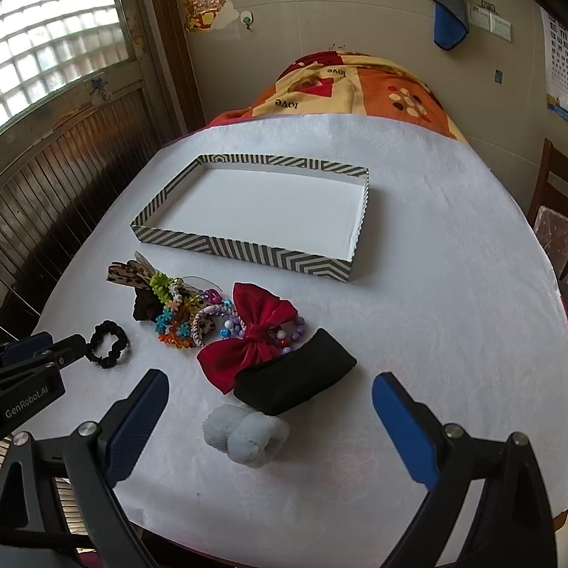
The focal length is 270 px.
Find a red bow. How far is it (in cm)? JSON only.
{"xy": [261, 310], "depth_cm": 26.5}
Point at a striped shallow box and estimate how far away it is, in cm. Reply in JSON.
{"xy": [297, 261], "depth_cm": 30.5}
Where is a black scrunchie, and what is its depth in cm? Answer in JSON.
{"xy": [108, 326], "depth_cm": 29.7}
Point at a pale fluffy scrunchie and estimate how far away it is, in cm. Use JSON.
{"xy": [251, 436], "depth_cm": 15.3}
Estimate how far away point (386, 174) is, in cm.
42.8
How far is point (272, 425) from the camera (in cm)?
16.7
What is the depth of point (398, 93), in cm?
47.6
